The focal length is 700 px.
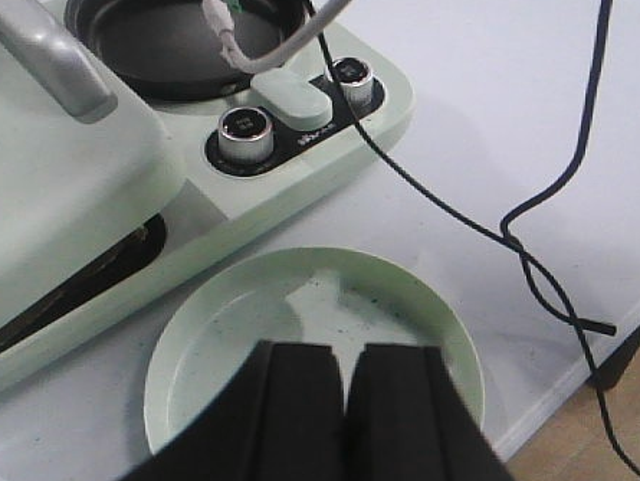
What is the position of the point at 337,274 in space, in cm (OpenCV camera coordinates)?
(1.1, 2.1, 44.8)

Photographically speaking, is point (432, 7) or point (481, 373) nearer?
point (481, 373)

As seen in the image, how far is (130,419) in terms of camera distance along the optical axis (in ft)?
1.293

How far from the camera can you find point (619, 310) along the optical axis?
1.452ft

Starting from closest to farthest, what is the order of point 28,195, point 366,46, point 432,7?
point 28,195 → point 366,46 → point 432,7

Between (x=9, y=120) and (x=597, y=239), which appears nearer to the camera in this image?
(x=9, y=120)

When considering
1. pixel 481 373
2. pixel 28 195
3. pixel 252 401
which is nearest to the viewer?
pixel 252 401

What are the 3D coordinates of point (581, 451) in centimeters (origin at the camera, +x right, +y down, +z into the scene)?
(46.3, 37.3, 124.0)

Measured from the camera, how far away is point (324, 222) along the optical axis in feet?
1.590

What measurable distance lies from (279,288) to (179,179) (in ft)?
0.357

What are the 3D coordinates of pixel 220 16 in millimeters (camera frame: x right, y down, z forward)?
(-37, -84, 267)

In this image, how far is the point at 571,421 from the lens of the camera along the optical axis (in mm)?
1277

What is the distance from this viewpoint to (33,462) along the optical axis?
0.380 meters

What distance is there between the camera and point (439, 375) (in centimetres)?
10.3

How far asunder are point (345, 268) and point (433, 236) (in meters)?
0.072

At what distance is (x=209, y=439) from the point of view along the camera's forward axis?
84 millimetres

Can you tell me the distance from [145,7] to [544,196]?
33.1cm

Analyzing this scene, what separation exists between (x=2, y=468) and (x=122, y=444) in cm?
6.1

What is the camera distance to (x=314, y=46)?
0.511 metres

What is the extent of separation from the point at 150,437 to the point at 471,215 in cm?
25.8

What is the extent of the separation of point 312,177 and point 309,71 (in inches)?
3.86

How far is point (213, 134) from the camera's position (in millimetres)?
445

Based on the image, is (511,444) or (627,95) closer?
(511,444)
